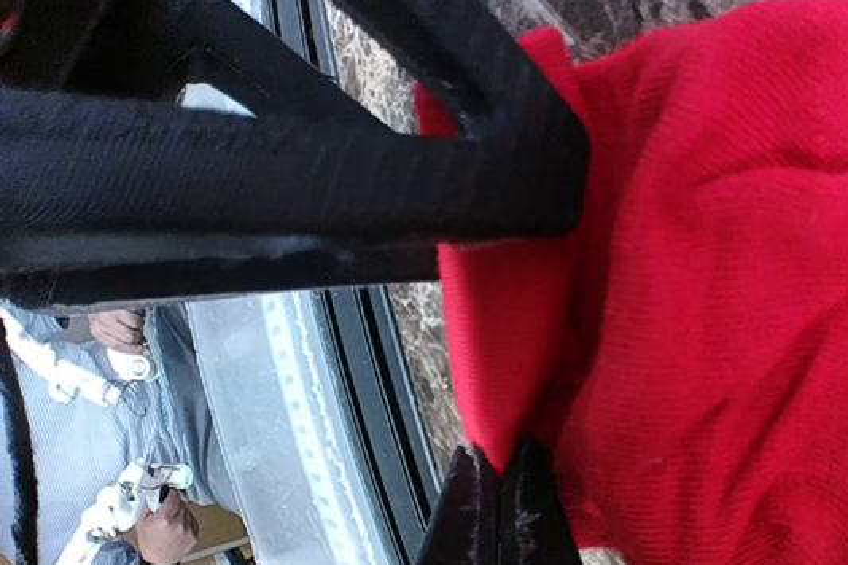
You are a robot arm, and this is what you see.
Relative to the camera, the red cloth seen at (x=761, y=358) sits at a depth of 2.1 inches.
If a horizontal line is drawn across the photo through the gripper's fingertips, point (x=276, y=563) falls below it.
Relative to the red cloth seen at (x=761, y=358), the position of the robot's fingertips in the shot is lower.
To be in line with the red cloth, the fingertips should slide 1.1 inches right.
